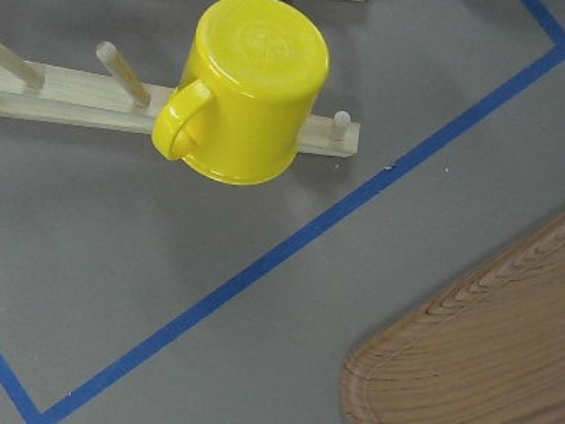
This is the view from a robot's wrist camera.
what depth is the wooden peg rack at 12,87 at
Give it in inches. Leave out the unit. 14
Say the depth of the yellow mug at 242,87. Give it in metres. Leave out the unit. 0.30
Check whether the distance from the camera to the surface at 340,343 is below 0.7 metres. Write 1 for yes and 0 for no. 1
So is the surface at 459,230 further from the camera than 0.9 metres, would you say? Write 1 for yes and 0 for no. 0
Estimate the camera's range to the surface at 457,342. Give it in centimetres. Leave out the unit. 40
